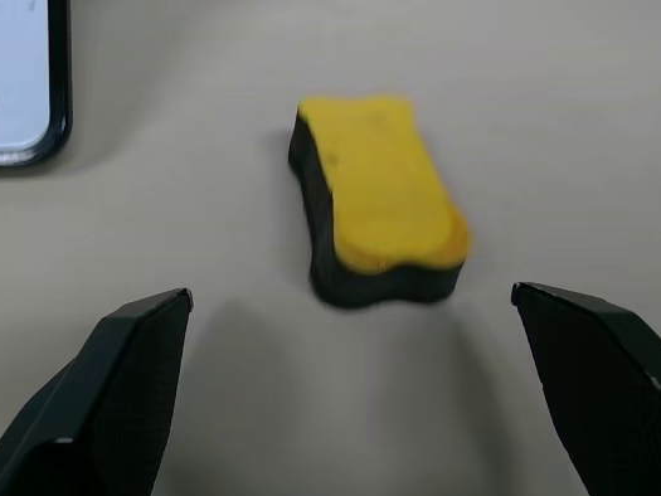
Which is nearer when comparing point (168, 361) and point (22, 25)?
point (168, 361)

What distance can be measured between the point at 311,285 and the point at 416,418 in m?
0.04

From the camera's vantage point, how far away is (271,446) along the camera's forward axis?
100 mm

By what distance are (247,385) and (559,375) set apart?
2.46 inches

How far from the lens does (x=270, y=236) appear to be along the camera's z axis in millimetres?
138

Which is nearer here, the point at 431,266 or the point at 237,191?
the point at 431,266

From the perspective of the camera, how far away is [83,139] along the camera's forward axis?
0.15 meters

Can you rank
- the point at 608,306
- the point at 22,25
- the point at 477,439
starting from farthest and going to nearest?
the point at 22,25 → the point at 477,439 → the point at 608,306

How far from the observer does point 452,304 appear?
0.432 feet

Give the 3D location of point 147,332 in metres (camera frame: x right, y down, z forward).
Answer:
(-0.028, 0.013, 0.074)

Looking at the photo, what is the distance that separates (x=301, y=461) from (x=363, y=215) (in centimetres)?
5.6

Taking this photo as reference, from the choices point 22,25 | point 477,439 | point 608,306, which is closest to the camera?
point 608,306

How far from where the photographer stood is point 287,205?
0.478 feet

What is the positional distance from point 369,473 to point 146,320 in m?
0.06

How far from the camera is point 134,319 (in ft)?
0.24

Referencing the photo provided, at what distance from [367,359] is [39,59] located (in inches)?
4.92

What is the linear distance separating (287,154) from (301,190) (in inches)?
0.65

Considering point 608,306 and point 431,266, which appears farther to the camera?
point 431,266

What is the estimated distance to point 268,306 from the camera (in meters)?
0.12

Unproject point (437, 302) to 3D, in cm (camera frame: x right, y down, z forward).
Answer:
(2.8, 1.4, 13.1)

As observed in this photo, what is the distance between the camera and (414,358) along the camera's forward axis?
0.12 m

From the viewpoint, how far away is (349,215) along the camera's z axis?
11.7 cm

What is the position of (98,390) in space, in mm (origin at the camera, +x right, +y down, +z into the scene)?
(-29, 18, 60)
